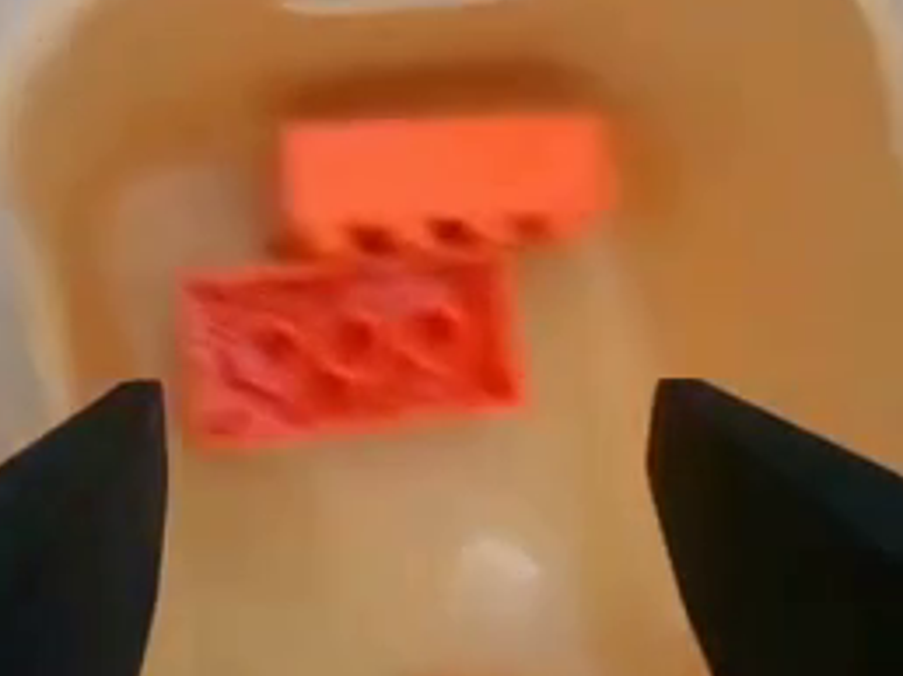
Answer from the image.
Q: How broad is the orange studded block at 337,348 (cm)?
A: Around 3.0 cm, I'd say.
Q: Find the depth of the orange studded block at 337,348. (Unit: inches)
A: Roughly 8.0 in.
